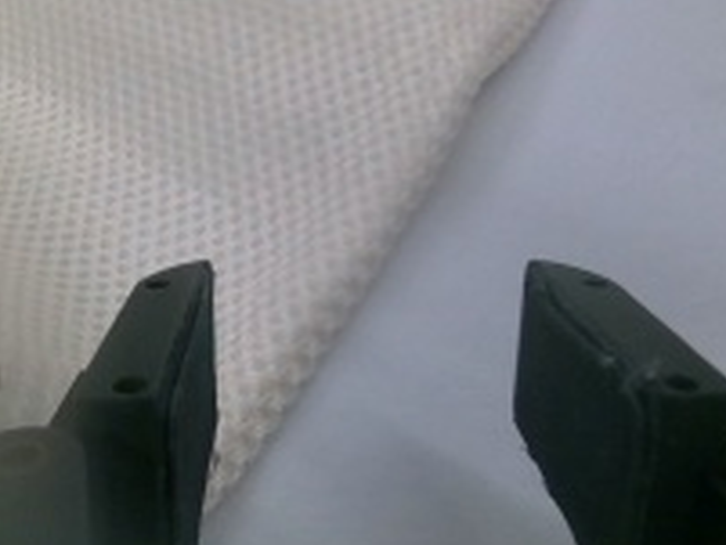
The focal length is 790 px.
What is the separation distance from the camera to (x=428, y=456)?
140mm

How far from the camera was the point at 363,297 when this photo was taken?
159mm

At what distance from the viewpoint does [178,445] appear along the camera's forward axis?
7.4 cm

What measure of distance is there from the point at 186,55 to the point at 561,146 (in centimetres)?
9.7

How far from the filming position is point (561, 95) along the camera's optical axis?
0.193 m

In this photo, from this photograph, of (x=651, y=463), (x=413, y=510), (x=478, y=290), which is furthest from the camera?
(x=478, y=290)

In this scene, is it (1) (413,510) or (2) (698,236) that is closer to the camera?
(1) (413,510)

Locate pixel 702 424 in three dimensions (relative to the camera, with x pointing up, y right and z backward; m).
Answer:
(-0.013, 0.030, -0.071)

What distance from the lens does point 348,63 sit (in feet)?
0.639

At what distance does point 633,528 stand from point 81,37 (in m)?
0.190

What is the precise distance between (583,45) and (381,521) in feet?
0.435

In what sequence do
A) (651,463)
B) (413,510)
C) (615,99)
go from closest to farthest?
(651,463) → (413,510) → (615,99)

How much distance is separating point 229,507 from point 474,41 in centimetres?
12.8

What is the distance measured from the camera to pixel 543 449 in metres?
0.093

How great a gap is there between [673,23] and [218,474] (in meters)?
0.161

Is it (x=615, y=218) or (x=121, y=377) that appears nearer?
(x=121, y=377)

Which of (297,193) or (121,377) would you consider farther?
(297,193)

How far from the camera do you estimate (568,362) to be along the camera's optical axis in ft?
0.281

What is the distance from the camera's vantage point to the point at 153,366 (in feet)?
0.252

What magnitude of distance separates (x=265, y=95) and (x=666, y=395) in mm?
143

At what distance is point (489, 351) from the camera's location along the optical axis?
0.498 ft

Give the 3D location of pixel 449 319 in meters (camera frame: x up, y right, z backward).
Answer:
(-0.009, 0.017, -0.156)

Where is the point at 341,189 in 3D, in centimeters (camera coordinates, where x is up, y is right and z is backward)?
(1.8, -0.5, -17.6)
